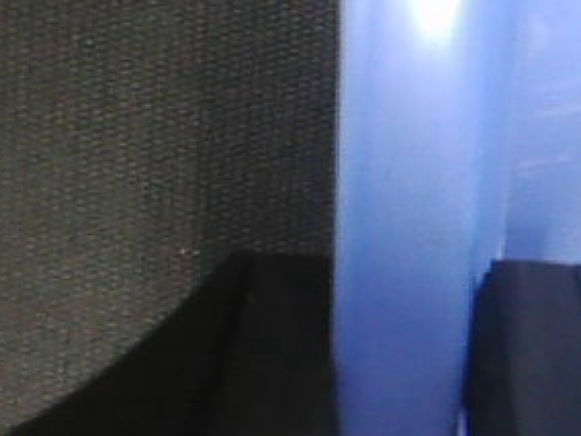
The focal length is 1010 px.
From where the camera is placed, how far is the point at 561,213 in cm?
14.1

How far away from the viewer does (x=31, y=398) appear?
20.8cm

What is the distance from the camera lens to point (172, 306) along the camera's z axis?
196 mm

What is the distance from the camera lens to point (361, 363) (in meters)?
0.098

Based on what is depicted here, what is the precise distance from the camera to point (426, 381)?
3.95 inches

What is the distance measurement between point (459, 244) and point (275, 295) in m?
0.019

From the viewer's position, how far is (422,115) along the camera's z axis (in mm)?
96

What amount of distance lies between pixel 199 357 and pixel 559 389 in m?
0.031

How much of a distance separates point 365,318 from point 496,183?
2.8 cm

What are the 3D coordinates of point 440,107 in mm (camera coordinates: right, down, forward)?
(14, -11, 96)

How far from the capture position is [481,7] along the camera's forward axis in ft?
0.343

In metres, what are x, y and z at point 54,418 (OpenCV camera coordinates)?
(-0.017, 0.015, 0.080)

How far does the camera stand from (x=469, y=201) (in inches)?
3.90

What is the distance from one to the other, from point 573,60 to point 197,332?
69 mm

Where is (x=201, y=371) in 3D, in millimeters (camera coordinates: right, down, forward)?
(-7, 12, 86)

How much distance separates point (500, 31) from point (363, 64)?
3.7 cm

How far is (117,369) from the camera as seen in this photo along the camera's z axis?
87 mm
